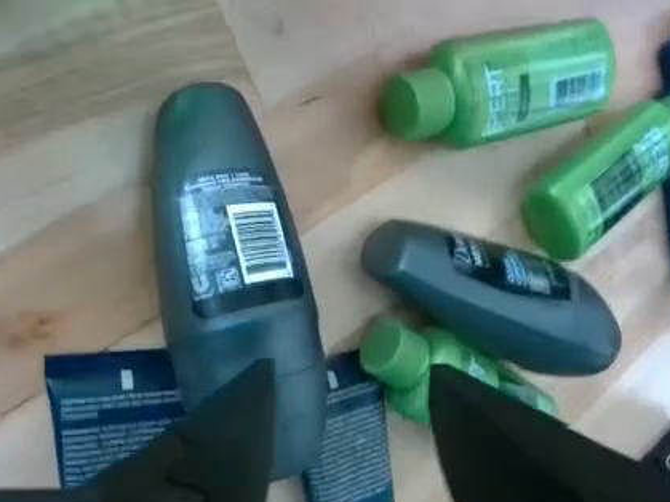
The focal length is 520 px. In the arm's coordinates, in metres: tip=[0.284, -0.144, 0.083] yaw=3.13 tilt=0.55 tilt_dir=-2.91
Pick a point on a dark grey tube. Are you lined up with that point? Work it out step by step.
Dark grey tube: at (231, 274)
Spot straight below the gripper: (276, 338)
Error right in the image: about -0.009 m
Error up in the image: about 0.017 m
Image right, in the arm's axes = (cos(yaw), sin(yaw)) = (cos(3.13), sin(3.13)) = (-1.000, 0.012)
Image up, in the arm's axes = (-sin(yaw), cos(yaw)) = (-0.012, -1.000)
Move = error right * image right + error up * image up = -0.009 * (-1.000, 0.012) + 0.017 * (-0.012, -1.000) = (0.009, -0.017) m
New position = tip + move = (0.284, -0.144) + (0.009, -0.017) = (0.293, -0.161) m
Distance to move = sqrt(0.009^2 + (-0.017)^2) = 0.019 m
Lined up (within 0.02 m)? 0.019 < 0.02, so yes
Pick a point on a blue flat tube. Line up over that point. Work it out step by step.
Blue flat tube: at (111, 419)
Spot straight below the gripper: (276, 338)
Error right in the image: about -0.039 m
Error up in the image: about -0.028 m
Image right, in the arm's axes = (cos(yaw), sin(yaw)) = (cos(3.13), sin(3.13)) = (-1.000, 0.012)
Image up, in the arm's axes = (-sin(yaw), cos(yaw)) = (-0.012, -1.000)
Move = error right * image right + error up * image up = -0.039 * (-1.000, 0.012) + (-0.028) * (-0.012, -1.000) = (0.039, 0.028) m
New position = tip + move = (0.284, -0.144) + (0.039, 0.028) = (0.323, -0.116) m
Distance to move = sqrt(0.039^2 + 0.028^2) = 0.048 m
Lined up before moving (within 0.02 m)? 0.048 >= 0.02, so no
